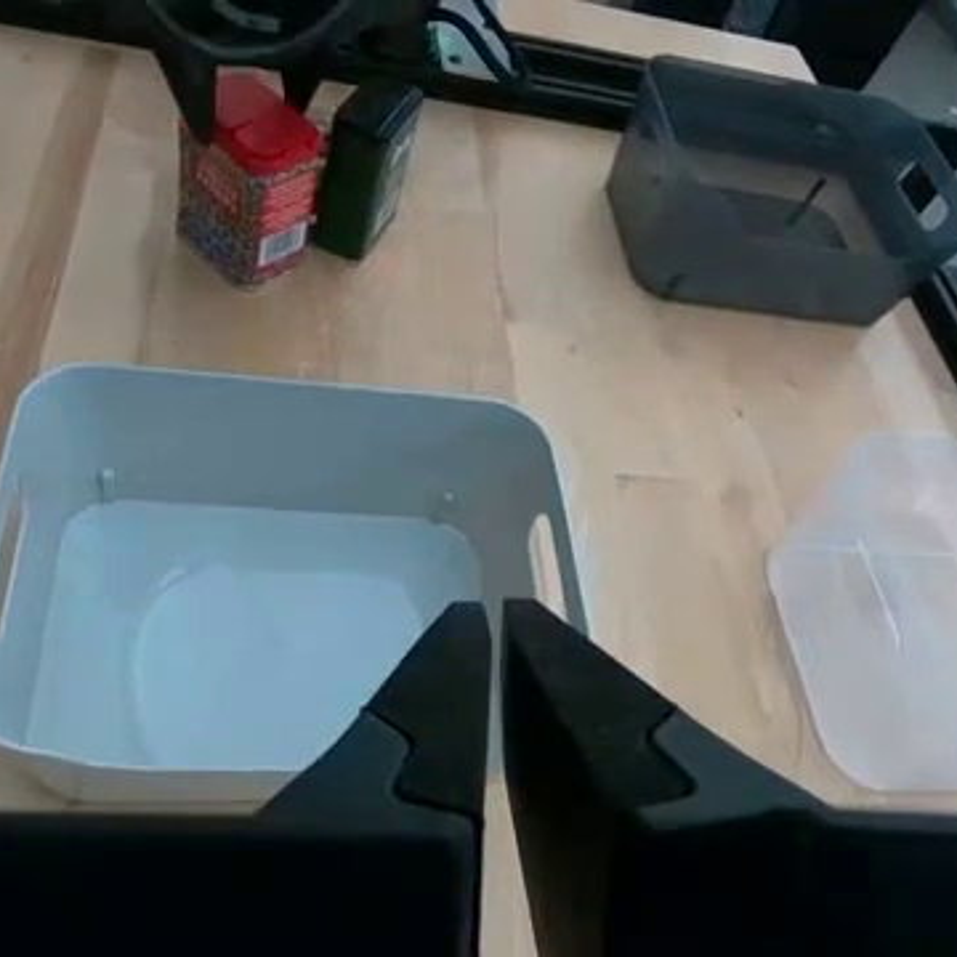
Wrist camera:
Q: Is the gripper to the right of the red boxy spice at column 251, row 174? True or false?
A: True
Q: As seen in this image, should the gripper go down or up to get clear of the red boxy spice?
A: Down
